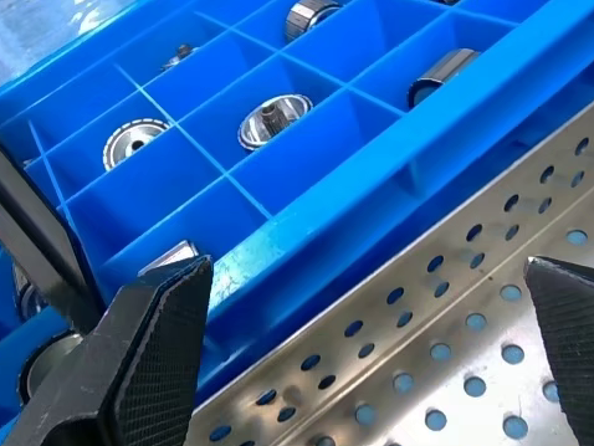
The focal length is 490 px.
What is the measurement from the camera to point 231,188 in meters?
0.17

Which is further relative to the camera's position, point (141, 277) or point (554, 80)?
point (554, 80)

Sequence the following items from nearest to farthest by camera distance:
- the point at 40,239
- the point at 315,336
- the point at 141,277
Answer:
the point at 141,277, the point at 315,336, the point at 40,239

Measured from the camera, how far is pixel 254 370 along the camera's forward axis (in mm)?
122

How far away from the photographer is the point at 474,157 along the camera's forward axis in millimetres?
137

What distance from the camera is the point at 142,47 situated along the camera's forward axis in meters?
0.28

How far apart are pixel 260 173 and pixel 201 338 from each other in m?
0.09

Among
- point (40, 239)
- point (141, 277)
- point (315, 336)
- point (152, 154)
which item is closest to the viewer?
point (141, 277)

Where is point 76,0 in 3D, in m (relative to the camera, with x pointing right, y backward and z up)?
(-0.236, -0.529, 0.239)

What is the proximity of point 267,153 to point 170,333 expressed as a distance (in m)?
0.10

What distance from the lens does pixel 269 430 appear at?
0.14 m

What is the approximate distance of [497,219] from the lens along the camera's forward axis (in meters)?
0.14

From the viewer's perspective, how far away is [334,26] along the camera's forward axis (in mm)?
216

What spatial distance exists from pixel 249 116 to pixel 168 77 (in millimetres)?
61

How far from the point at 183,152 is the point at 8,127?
12.5cm

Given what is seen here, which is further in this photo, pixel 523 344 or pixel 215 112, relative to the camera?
pixel 215 112

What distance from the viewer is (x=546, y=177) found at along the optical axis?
0.15 m

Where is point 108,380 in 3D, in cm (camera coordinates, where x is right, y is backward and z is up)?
(-2.3, -6.1, -2.0)

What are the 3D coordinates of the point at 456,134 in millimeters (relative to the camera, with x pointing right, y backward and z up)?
(44, -134, 24)

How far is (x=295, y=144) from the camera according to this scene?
0.570ft

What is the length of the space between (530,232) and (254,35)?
16.6cm

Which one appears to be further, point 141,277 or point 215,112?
point 215,112

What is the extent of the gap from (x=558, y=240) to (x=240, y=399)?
0.11 metres
